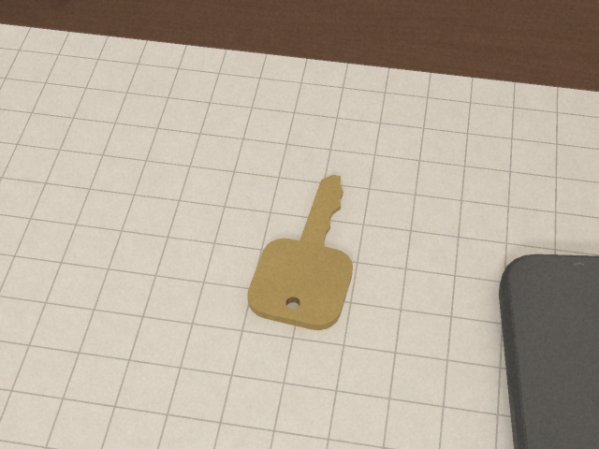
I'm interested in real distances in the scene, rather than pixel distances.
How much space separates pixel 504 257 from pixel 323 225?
0.175ft

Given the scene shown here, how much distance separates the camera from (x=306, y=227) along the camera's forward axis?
0.29m

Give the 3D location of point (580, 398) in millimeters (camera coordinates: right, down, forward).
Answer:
(71, 44, 253)

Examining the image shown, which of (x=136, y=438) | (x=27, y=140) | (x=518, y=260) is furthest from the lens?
(x=27, y=140)

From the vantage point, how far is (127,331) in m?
0.28

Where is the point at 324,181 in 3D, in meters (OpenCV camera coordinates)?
(0.008, -0.013, 0.305)

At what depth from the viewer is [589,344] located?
0.26m

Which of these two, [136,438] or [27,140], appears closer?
[136,438]

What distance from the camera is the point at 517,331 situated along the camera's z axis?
265 millimetres

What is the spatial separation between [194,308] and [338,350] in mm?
42

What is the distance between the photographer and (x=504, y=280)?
0.28 metres

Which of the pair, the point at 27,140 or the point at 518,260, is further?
the point at 27,140

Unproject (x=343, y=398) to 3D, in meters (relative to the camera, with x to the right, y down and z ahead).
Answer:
(0.011, 0.045, 0.263)

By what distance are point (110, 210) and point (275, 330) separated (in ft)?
0.21

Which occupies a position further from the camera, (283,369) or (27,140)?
(27,140)

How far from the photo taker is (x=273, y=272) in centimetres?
28.4

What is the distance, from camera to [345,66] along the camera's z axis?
34.0 centimetres

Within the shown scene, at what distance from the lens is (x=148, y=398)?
0.862ft

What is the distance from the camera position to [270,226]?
298 millimetres

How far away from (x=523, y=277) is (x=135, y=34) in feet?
4.82

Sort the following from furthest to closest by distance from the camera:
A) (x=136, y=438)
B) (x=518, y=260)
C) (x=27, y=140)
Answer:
(x=27, y=140)
(x=518, y=260)
(x=136, y=438)

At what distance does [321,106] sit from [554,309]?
105 mm

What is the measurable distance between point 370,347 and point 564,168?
90mm
